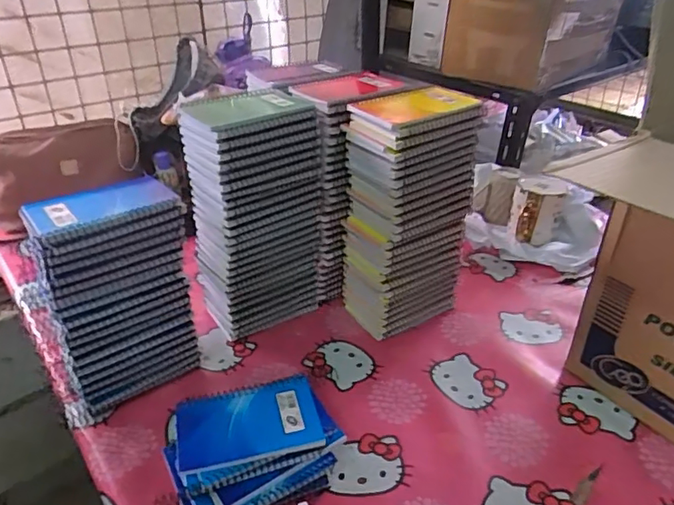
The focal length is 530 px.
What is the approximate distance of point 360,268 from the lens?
682 millimetres

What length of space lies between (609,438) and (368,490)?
0.857 feet

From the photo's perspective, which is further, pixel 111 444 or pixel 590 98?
pixel 590 98

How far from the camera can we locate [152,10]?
3.371 feet

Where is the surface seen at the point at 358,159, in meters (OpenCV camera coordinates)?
(0.025, -0.109, 0.621)

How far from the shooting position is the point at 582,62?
1.153 metres

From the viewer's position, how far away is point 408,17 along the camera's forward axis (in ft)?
4.173

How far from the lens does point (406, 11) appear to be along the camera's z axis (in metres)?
1.261

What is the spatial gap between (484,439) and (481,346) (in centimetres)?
14.1

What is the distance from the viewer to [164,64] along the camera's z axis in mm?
1068

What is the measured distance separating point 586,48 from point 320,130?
0.822 meters

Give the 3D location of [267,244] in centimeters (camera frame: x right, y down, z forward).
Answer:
(-8.4, -0.9, 64.9)

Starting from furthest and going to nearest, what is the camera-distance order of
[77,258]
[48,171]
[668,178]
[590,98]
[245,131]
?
[590,98] > [48,171] > [245,131] > [77,258] > [668,178]

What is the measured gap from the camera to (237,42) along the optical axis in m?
1.124

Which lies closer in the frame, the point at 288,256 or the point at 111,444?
the point at 111,444

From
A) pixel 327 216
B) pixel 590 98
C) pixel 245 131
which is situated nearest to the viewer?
pixel 245 131

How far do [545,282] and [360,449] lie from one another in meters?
0.411

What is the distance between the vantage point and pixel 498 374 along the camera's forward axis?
630 millimetres

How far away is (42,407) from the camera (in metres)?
1.135

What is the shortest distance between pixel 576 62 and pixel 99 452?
3.725 feet

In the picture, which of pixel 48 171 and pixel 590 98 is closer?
pixel 48 171

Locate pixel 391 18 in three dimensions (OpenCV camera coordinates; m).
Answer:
(0.134, -0.577, 1.310)

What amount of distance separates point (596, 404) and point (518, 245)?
0.314m
